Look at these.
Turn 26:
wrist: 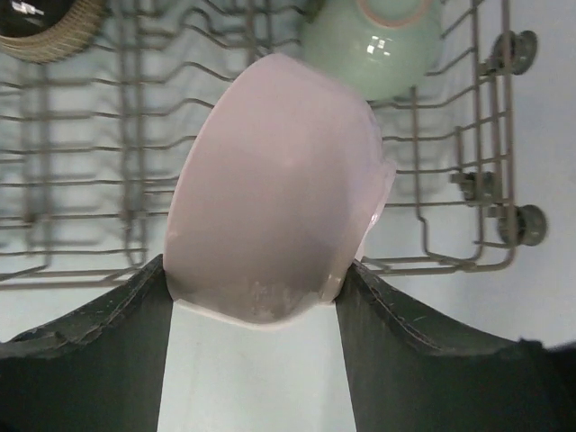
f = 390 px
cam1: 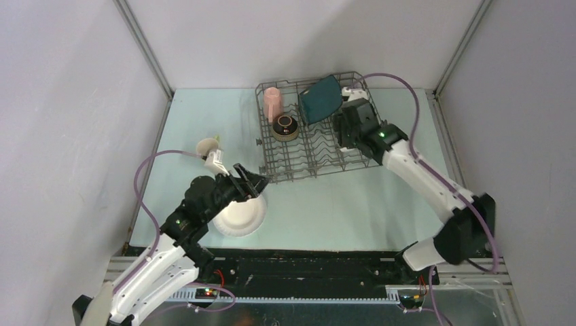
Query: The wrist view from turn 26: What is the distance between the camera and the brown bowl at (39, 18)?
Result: Approx. 10.8 inches.
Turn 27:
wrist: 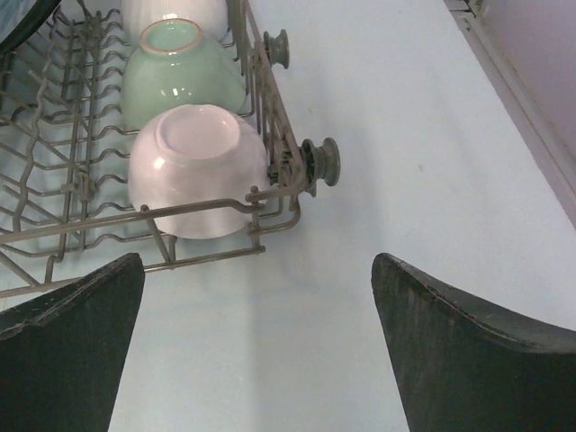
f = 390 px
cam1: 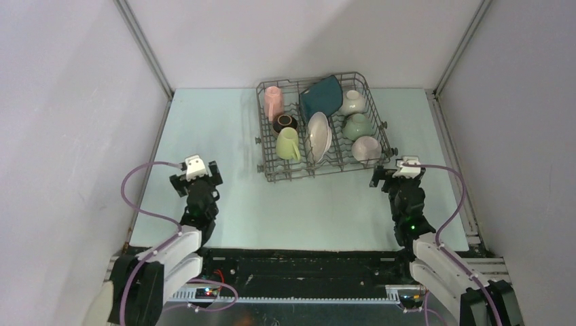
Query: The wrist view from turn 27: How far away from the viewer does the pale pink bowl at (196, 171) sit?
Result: Approx. 10.0 inches.
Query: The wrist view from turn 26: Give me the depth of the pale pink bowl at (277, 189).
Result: Approx. 4.6 inches.
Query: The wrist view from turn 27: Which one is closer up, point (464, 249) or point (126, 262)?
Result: Point (126, 262).
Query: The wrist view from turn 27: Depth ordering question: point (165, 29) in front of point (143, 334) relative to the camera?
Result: No.
